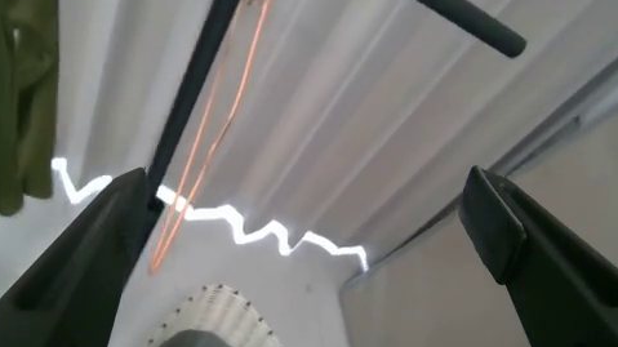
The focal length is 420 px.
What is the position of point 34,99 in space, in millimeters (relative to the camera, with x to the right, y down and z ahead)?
(-423, -114, 617)

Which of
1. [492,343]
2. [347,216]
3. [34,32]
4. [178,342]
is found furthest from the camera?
[347,216]

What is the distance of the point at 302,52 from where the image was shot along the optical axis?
110.1 cm

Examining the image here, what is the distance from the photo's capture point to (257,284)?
147.8 cm

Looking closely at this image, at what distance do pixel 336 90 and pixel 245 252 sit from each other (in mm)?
701

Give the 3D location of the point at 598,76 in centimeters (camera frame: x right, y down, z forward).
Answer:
(77.1, -25.8, 119.6)

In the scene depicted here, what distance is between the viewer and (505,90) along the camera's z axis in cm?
122.4

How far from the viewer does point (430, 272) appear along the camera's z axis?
1370mm

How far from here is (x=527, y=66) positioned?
1172 millimetres

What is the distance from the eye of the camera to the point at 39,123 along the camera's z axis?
0.64m

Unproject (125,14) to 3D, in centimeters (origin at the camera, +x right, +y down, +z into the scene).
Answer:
(-43.5, -37.7, 97.8)

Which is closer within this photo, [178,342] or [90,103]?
[178,342]

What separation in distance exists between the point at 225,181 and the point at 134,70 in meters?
0.49

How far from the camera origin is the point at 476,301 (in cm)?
120.9

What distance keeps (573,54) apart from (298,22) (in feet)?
2.38

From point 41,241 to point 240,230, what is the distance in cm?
68.0

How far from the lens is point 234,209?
5.132 ft

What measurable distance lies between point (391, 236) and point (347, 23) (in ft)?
2.98

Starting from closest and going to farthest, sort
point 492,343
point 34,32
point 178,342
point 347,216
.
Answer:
point 34,32, point 178,342, point 492,343, point 347,216

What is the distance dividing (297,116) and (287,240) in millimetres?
613

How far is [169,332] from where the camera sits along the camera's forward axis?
830mm

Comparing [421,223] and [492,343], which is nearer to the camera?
[492,343]
